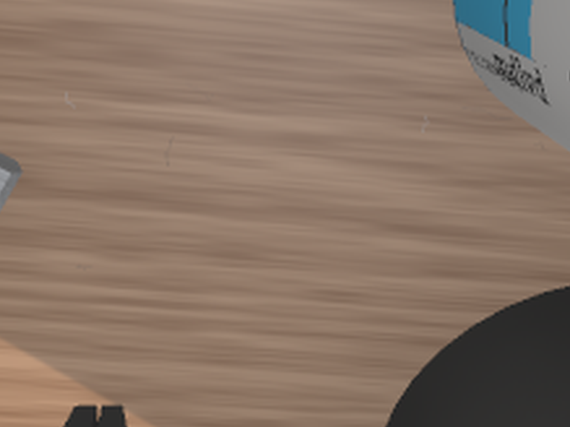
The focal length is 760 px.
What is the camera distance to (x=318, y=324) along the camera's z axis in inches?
5.60

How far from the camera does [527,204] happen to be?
13.8cm

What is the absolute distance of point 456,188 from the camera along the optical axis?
5.29 inches

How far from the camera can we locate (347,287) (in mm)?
140

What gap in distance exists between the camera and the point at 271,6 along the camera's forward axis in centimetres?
11.6

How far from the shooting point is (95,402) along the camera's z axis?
143 millimetres

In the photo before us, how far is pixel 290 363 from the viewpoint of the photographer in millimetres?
145
